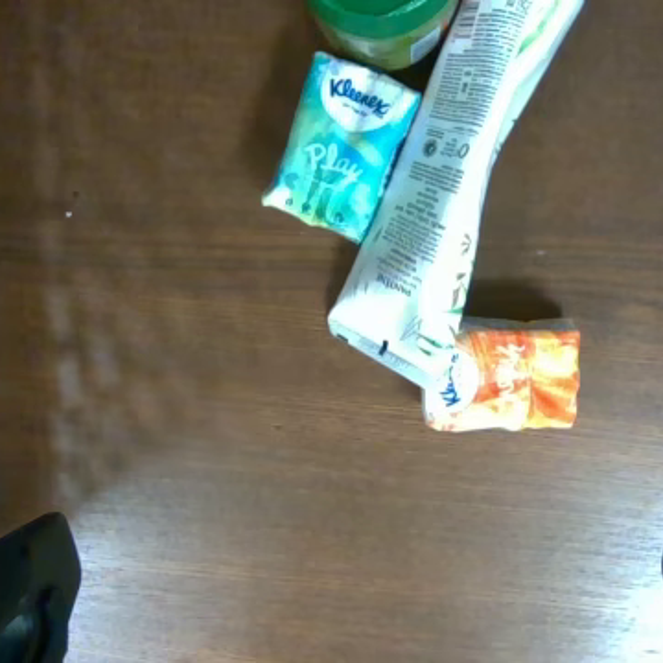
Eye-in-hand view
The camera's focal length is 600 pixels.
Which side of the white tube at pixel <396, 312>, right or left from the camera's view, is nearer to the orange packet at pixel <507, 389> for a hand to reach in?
Right.
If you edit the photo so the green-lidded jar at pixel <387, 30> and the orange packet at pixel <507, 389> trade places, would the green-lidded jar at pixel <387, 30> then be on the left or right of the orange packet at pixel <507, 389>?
Right.
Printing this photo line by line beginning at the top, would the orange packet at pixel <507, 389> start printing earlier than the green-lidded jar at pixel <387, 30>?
No.
